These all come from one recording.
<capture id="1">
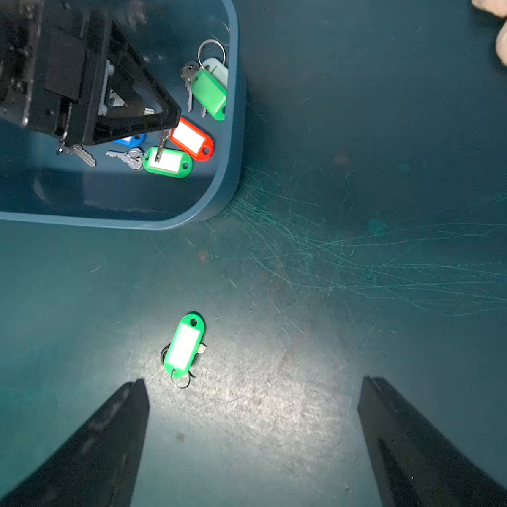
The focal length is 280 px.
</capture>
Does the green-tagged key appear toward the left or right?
Left

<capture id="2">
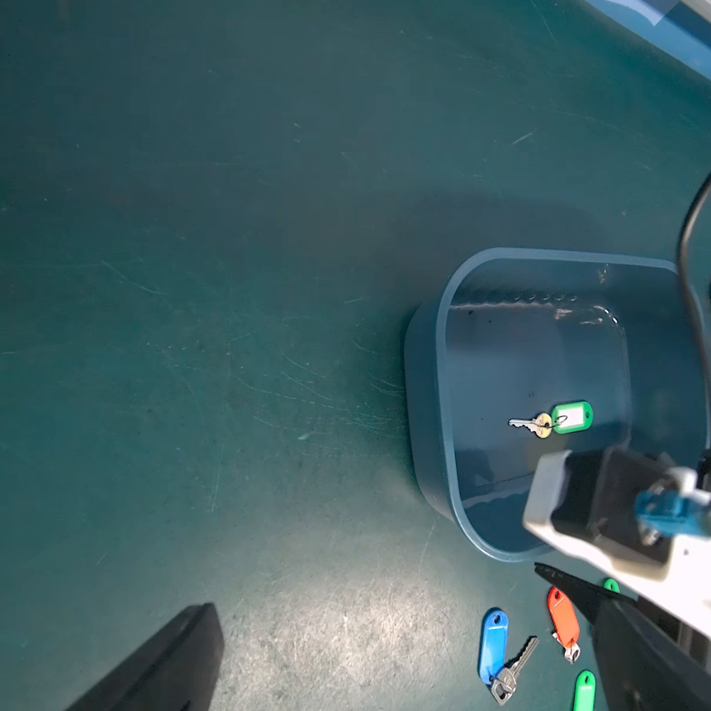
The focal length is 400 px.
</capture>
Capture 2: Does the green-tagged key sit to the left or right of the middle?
Right

